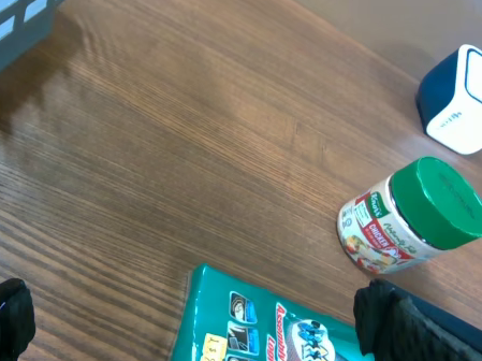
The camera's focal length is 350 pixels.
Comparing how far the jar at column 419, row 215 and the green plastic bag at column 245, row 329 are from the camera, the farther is the jar.
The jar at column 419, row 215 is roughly 0.064 meters across.
